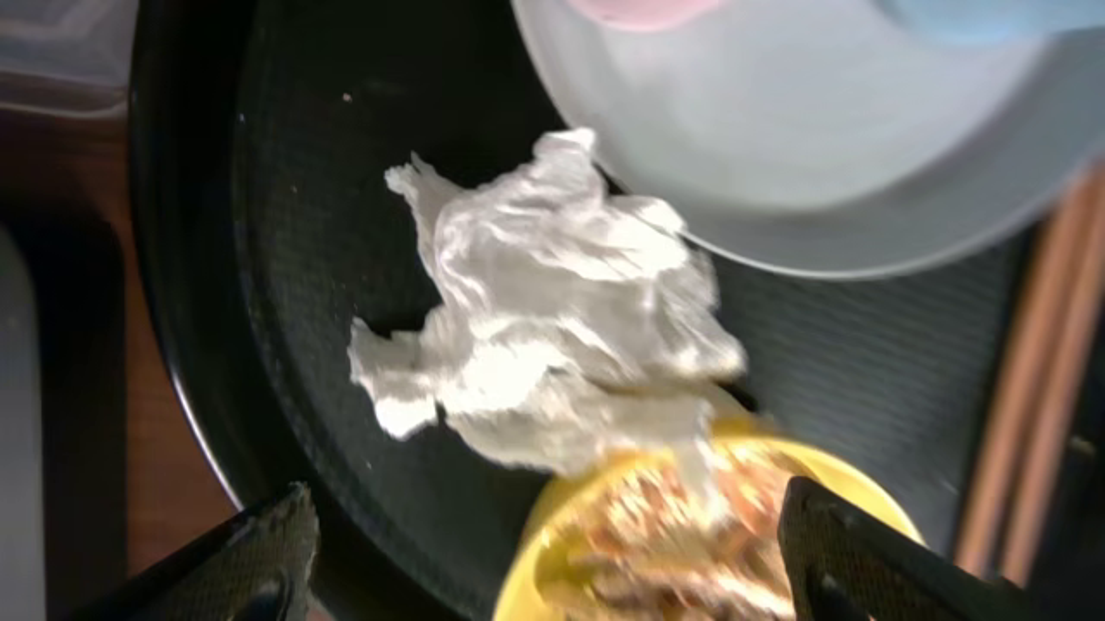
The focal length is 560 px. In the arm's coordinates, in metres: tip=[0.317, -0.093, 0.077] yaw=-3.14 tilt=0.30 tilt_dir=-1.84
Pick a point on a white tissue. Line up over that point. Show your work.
White tissue: pixel (561, 354)
Where the gripper would land: (535, 407)
Gap right in the picture: about 0.006 m
Gap up in the picture: about 0.016 m
Picture right, in the arm's axes = (cos(yaw), sin(yaw)) = (cos(-3.14), sin(-3.14)) = (-1.000, -0.002)
Picture up, in the arm's axes = (-sin(yaw), cos(yaw)) = (0.002, -1.000)
Move = gap right * picture right + gap up * picture up = 0.006 * (-1.000, -0.002) + 0.016 * (0.002, -1.000) = (-0.006, -0.016) m
Goal = tip + move = (0.317, -0.093) + (-0.006, -0.016) = (0.311, -0.109) m
Distance to move = sqrt((-0.006)^2 + (-0.016)^2) = 0.017 m
Lined up already (within 0.02 m)? 0.017 < 0.02, so yes
